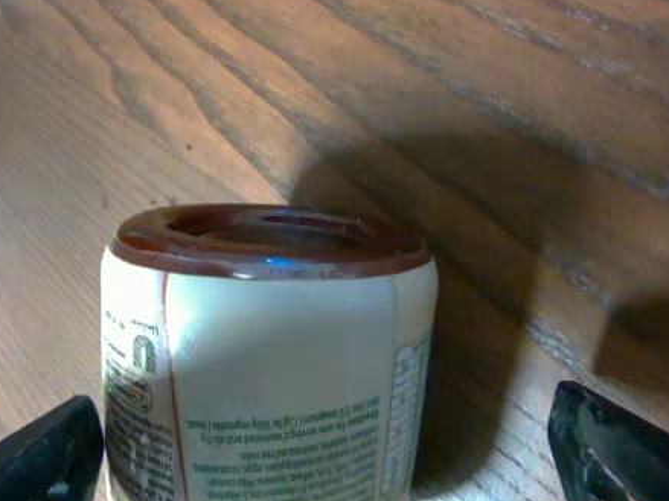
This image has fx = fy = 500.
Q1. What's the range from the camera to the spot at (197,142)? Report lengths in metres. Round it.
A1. Close to 0.16 metres.

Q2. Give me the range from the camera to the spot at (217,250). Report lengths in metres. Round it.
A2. That's 0.09 metres.

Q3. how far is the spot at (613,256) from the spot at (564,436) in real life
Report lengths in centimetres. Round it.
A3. Somewhere around 4 centimetres.

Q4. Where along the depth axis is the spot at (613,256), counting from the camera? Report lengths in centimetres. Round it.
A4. I'd estimate 10 centimetres.

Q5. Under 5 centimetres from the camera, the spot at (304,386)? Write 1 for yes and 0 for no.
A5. 0

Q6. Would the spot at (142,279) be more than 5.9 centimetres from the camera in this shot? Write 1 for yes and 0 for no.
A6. 1

